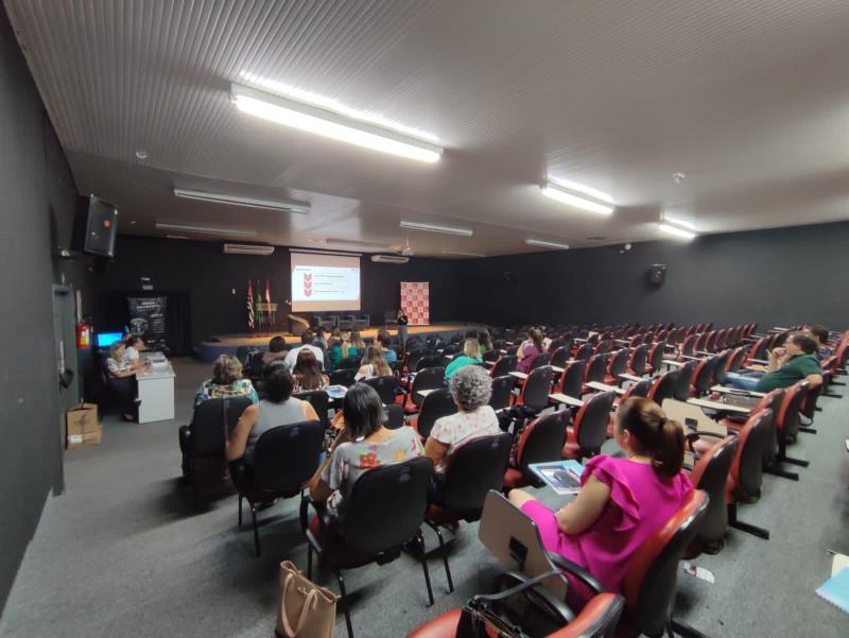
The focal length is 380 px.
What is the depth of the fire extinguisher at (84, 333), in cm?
512.1
